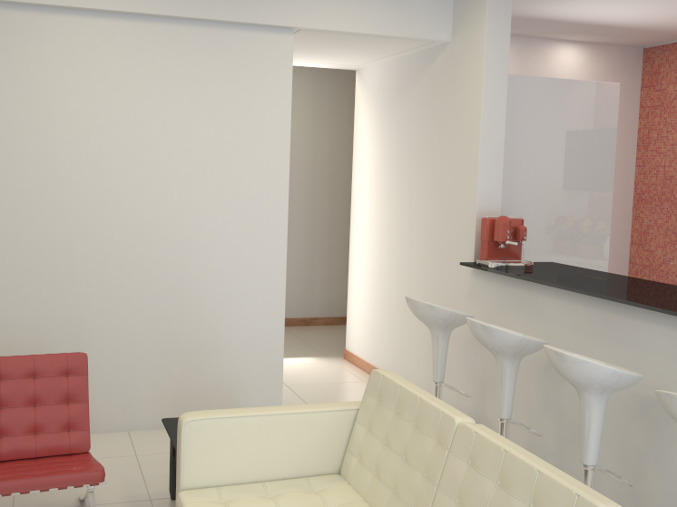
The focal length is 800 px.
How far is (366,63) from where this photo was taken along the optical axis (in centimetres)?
705

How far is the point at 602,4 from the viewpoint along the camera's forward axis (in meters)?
6.46

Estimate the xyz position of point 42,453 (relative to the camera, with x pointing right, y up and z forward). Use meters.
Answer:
(-1.47, -0.99, 3.92)

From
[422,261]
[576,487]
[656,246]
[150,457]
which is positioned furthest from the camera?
[656,246]

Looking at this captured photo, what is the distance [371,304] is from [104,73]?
3208mm

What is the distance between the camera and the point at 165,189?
5304 mm

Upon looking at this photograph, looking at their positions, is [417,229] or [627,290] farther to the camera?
[417,229]

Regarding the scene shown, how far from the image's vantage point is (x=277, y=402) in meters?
5.74

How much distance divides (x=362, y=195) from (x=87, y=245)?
2.95 m

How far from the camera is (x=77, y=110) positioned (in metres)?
5.06

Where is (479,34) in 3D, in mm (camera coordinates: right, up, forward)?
(951, 1484, 5460)

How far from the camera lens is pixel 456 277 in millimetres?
5757

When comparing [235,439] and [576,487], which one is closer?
[576,487]

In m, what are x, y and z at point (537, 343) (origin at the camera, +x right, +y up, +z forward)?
(1.05, -0.48, 4.31)

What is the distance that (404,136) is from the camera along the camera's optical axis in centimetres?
657

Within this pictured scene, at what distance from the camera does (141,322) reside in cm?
534

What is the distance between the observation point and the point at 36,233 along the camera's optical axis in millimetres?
5045

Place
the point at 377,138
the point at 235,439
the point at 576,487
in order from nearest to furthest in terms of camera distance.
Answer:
the point at 576,487 → the point at 235,439 → the point at 377,138

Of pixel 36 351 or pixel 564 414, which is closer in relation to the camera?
pixel 564 414

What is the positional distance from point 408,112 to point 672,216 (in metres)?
3.25

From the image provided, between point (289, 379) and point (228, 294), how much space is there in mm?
1661

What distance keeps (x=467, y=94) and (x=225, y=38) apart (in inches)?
67.3

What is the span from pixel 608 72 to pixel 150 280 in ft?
17.8
